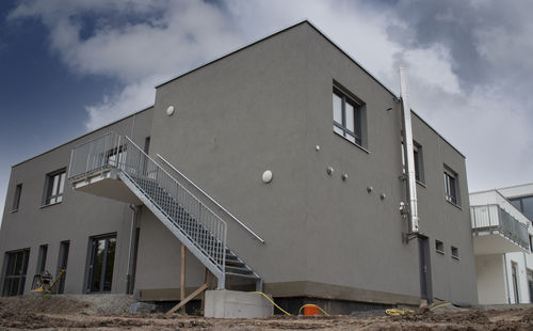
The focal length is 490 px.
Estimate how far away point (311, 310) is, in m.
8.98
